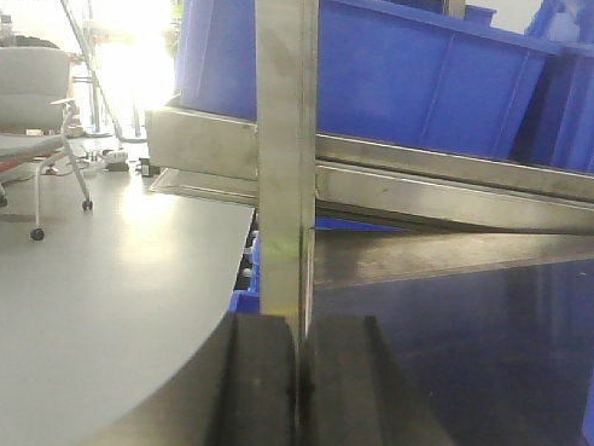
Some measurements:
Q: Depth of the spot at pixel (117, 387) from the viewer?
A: 1.558 metres
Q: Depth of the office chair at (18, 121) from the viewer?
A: 2.682 metres
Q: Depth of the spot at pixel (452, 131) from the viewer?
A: 0.759 metres
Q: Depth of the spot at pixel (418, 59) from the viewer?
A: 0.726 metres
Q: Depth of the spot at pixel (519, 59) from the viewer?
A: 0.738 metres
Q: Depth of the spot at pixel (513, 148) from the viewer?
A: 0.793 metres
